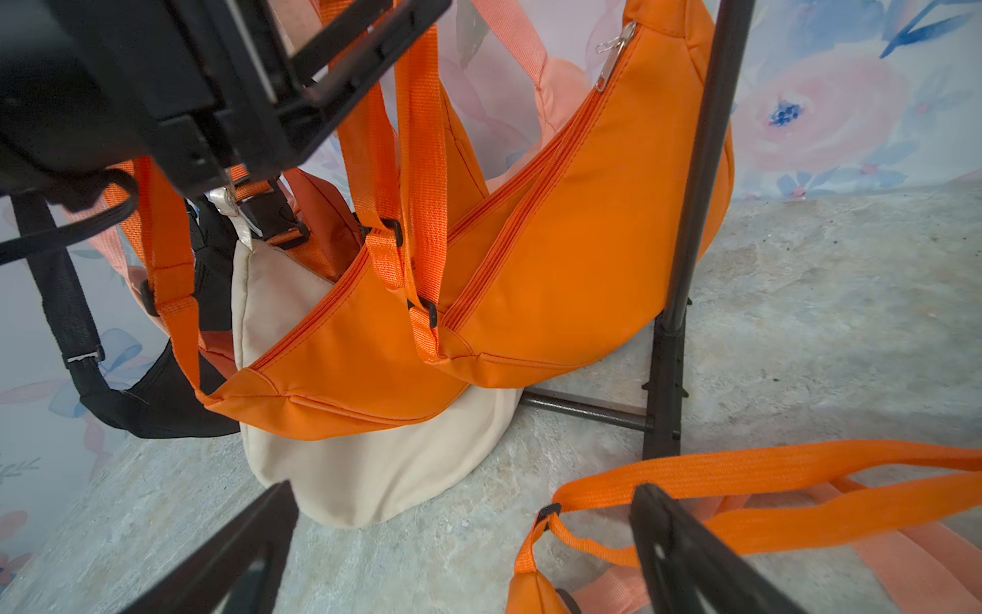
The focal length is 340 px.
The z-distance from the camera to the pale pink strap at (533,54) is 24.7 cm.
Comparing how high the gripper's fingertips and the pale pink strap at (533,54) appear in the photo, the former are lower.
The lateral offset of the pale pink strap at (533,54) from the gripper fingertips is 4.4 cm to the right.
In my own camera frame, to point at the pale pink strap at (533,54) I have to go up.
